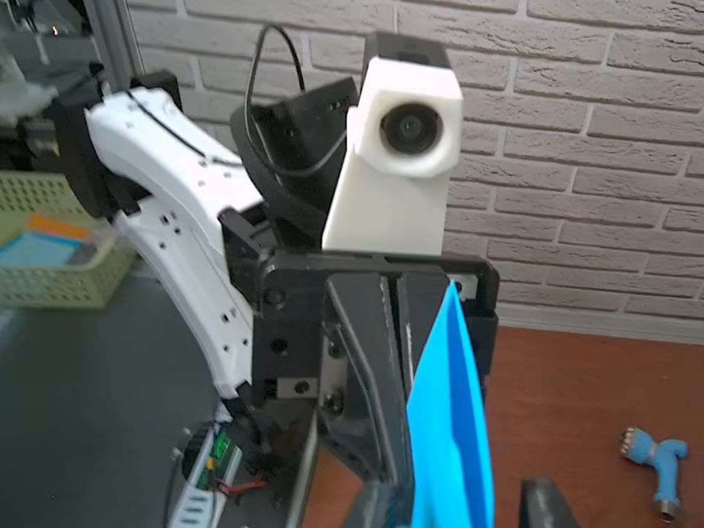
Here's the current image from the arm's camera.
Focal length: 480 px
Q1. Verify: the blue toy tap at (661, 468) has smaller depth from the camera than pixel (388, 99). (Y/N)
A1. N

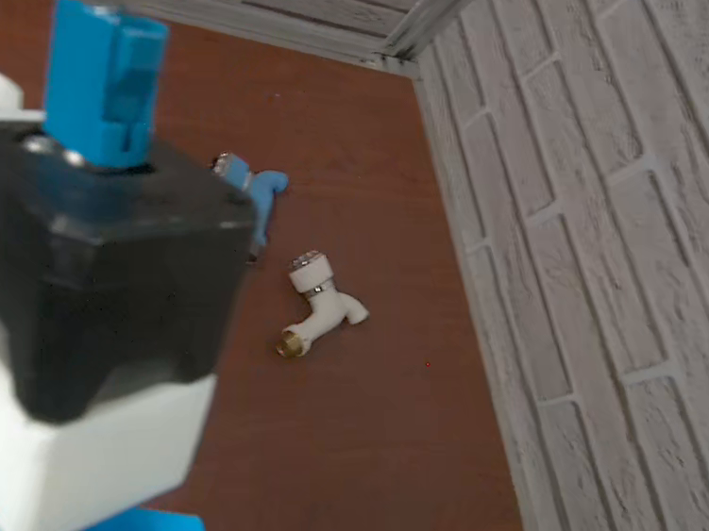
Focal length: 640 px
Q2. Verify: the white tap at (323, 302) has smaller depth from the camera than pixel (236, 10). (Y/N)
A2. Y

